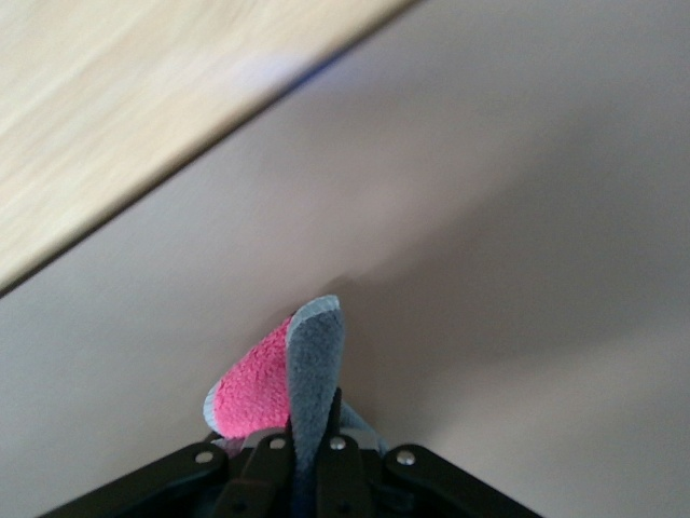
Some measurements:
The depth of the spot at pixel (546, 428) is 18.0 centimeters.
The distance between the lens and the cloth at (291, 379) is 13.2 centimeters.
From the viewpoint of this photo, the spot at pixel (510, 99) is 13.7 centimeters away.
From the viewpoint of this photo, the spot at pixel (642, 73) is 13.5 centimeters away.
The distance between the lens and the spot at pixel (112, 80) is 12.4 centimeters.
